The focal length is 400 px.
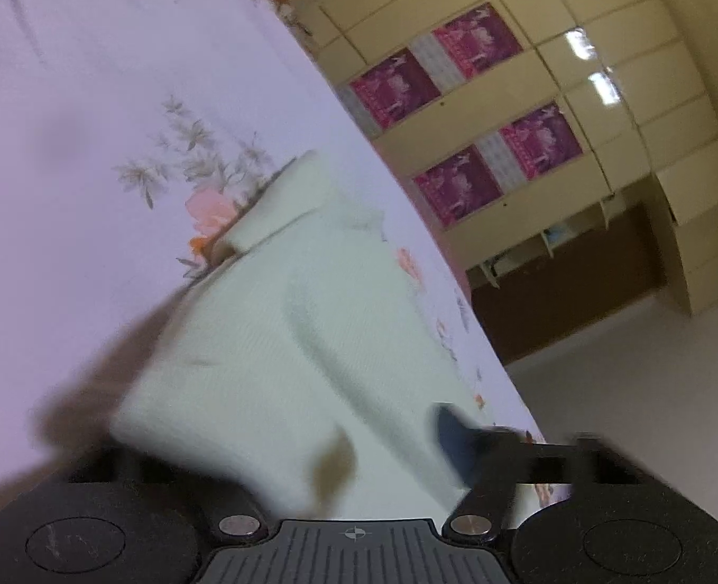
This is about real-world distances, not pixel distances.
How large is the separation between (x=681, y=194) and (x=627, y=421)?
1669 mm

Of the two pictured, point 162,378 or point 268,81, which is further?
point 268,81

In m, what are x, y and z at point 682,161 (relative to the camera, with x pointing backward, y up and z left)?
(-1.985, 0.963, -2.266)

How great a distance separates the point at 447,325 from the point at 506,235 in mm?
2347

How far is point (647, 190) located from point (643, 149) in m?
0.38

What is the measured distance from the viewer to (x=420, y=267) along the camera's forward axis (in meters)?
0.42

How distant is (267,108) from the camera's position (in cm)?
28.2

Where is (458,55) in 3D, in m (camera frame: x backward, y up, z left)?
(-2.087, 1.468, -0.605)

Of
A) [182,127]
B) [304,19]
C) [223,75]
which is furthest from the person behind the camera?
[304,19]

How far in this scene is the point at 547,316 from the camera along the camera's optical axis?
3208 millimetres

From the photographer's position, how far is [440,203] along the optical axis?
2.52 metres

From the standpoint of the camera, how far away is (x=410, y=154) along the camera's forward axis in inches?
95.00

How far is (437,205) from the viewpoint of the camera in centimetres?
252.8

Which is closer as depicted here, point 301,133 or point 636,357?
point 301,133

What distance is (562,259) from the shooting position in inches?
116.68

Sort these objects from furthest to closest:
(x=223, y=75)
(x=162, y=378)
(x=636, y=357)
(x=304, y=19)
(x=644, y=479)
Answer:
(x=636, y=357) > (x=304, y=19) > (x=223, y=75) > (x=162, y=378) > (x=644, y=479)

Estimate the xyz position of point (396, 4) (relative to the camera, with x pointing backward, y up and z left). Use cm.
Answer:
(-199.7, 179.9, -23.3)

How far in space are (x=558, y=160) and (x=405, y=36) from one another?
124.0 cm

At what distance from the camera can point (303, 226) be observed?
202mm

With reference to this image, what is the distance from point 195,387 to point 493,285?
323.8 cm

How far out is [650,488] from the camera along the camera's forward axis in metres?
0.06

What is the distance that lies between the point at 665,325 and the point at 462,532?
11.813ft

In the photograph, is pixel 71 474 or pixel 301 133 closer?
pixel 71 474
